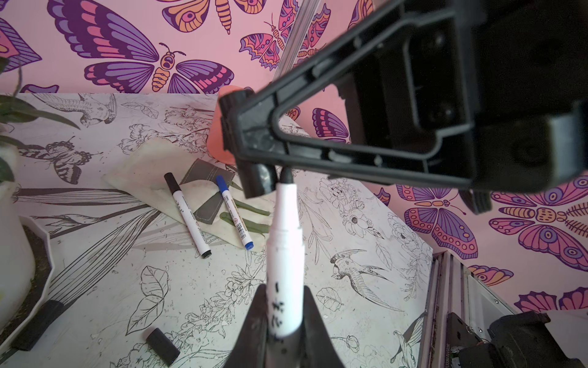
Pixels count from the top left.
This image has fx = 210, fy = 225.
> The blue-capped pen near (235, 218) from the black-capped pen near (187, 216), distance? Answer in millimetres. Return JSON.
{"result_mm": 68}
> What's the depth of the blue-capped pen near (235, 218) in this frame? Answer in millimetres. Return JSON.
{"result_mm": 327}
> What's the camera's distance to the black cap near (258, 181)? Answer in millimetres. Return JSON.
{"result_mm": 71}
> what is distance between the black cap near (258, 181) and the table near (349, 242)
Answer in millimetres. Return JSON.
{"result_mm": 413}
